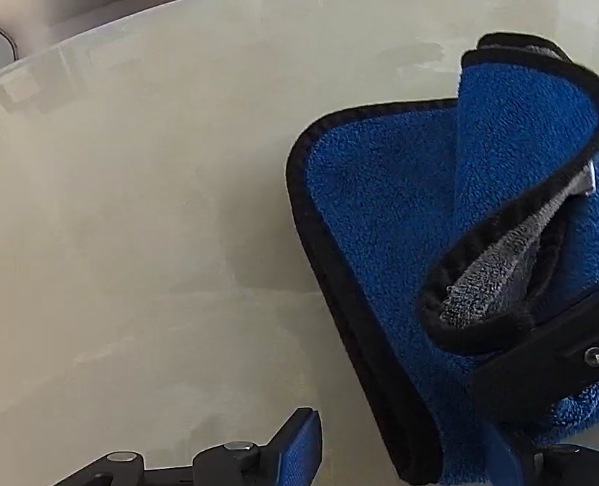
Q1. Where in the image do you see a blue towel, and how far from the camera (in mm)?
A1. x=392, y=215, 228mm

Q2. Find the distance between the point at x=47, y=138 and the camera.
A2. roughly 346mm

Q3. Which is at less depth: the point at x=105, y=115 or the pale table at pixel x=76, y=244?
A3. the pale table at pixel x=76, y=244

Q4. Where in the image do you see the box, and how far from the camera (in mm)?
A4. not in the image

